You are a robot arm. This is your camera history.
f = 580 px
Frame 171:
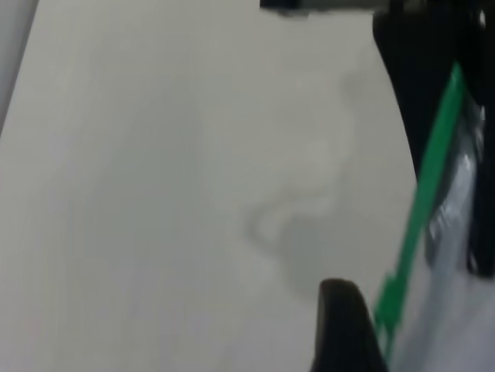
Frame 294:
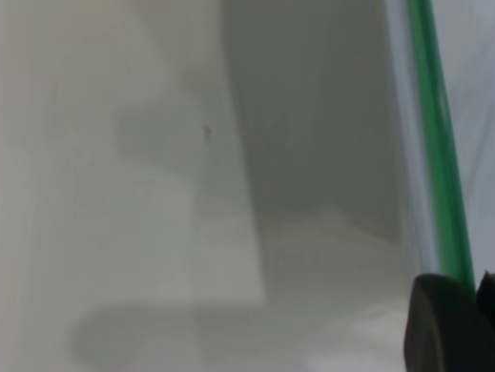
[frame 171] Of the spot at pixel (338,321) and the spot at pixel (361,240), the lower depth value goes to the spot at pixel (338,321).
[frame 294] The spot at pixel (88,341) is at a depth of 0.234m.
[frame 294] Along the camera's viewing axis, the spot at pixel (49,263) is 0.237m out.
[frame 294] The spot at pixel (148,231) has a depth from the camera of 0.244m.
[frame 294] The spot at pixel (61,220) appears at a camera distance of 0.240m.
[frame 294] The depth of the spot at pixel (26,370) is 0.229m.
